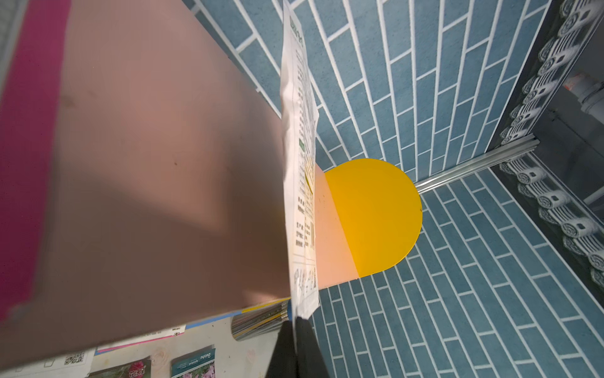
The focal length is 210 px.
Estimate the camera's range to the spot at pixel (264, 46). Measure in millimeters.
310
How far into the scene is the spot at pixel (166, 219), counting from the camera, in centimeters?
7.9
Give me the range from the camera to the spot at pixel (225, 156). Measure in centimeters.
12.6
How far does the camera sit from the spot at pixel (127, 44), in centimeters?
9.2
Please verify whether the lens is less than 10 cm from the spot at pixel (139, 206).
Yep.
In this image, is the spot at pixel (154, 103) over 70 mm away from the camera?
Yep.
